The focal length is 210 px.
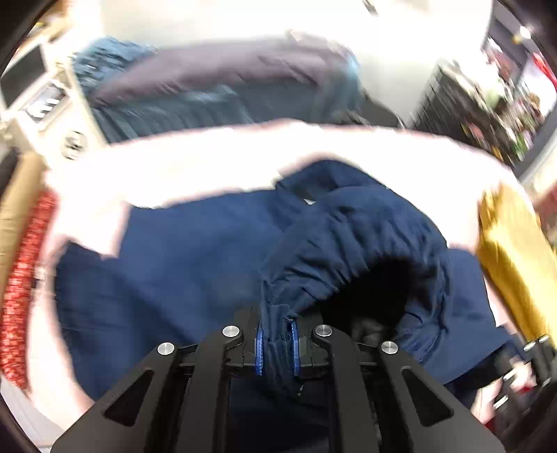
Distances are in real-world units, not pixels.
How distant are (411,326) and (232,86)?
913 millimetres

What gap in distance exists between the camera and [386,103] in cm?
111.8

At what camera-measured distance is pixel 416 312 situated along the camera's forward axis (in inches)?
4.08

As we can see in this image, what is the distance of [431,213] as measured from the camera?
336mm

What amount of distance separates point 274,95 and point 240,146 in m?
0.476

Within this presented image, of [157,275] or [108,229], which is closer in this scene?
[157,275]

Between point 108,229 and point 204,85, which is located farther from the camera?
point 204,85

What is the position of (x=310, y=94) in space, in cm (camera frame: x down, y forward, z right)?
(-51.9, 67.0, 12.0)

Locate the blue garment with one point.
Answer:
(195, 250)

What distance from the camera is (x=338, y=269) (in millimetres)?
98

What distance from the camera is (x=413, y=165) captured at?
39.7 cm

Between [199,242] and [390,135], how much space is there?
0.499 m

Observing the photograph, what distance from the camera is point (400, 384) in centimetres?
4.4

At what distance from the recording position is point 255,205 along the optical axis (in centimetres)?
27.6

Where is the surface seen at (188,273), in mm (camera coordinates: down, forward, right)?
(44, 215, -98)

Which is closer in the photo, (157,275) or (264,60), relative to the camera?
(157,275)

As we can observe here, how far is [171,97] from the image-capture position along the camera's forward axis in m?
0.783

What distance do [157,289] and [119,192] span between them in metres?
0.259
